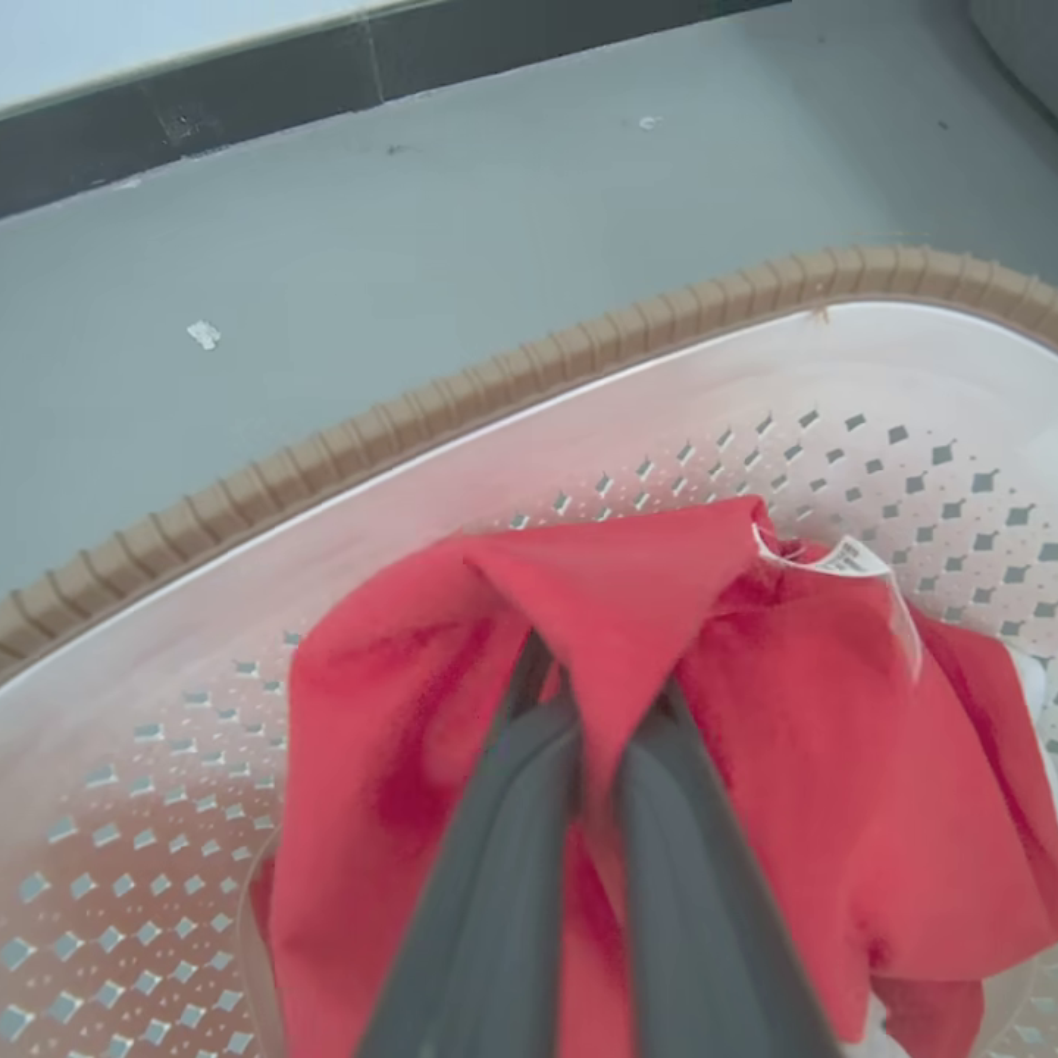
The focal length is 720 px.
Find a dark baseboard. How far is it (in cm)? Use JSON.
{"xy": [106, 134], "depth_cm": 32.1}
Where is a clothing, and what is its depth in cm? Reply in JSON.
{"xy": [838, 735], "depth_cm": 15.4}
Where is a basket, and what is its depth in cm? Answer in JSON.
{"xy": [400, 428], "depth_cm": 13.2}
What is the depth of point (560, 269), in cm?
33.5
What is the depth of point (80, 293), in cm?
31.4
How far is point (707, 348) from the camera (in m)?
0.155
